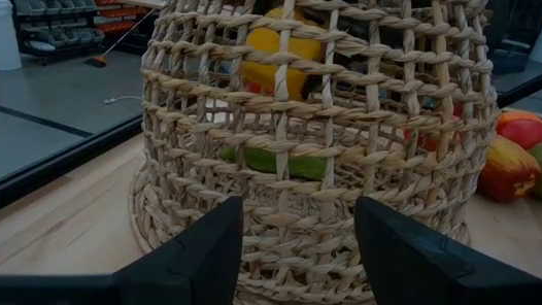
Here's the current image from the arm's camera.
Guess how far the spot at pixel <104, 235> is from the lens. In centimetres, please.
30.8 cm
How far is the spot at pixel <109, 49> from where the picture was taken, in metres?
4.166 m
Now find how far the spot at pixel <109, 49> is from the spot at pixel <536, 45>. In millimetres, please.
5251 mm
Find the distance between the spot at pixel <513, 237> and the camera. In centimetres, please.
36.4 cm
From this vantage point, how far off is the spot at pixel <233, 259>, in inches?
3.5 in
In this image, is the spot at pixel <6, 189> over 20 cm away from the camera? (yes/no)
yes
